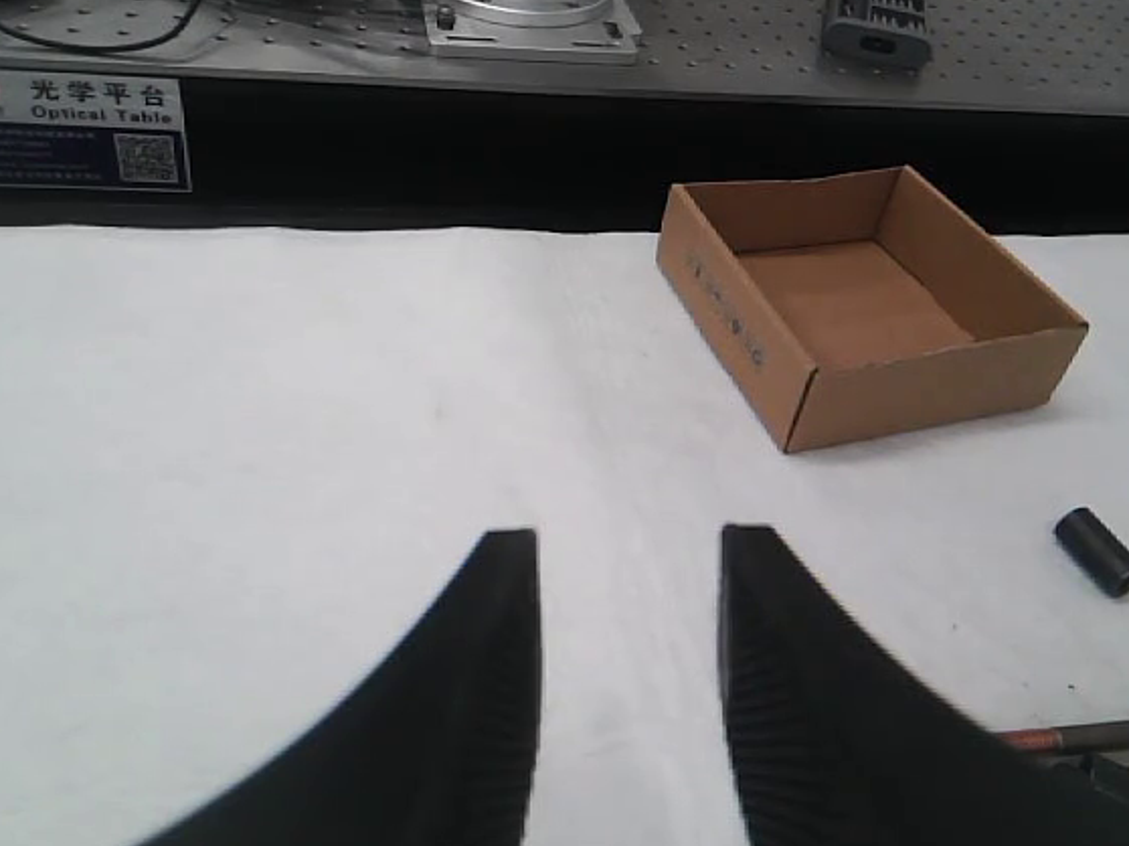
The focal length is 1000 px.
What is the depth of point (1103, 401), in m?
0.502
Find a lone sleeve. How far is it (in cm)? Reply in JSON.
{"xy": [1099, 551], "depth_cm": 40.5}
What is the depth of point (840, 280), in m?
0.551
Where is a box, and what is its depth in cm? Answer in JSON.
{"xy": [937, 393], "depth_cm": 45.0}
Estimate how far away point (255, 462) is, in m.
0.397
